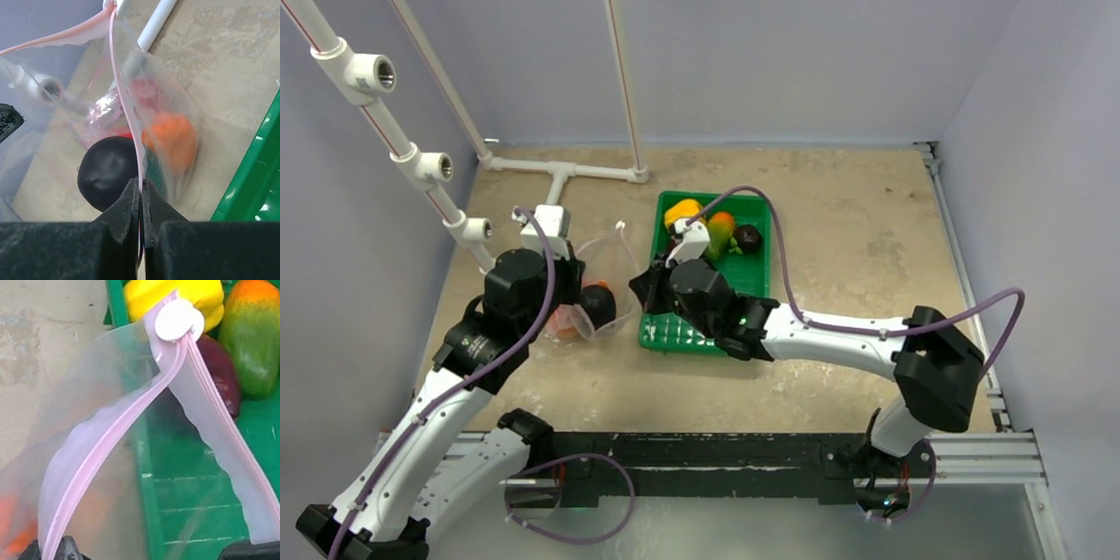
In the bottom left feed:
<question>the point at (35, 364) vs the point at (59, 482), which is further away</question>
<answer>the point at (35, 364)</answer>
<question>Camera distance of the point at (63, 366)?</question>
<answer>44.5 cm</answer>
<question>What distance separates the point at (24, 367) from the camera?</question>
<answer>43.5 cm</answer>
